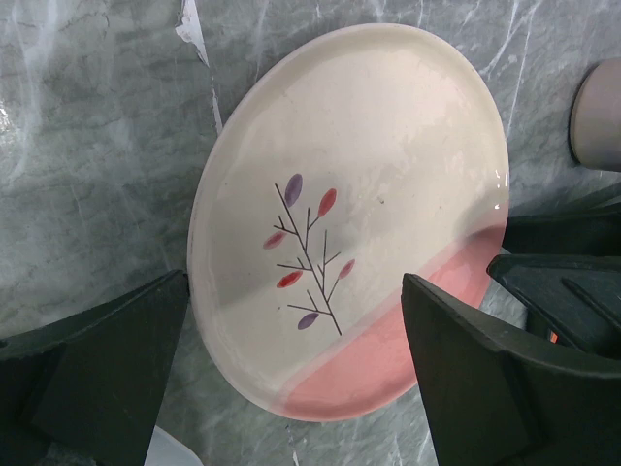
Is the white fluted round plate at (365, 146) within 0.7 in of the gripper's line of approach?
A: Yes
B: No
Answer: B
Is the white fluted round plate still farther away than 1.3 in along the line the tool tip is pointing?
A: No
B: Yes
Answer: B
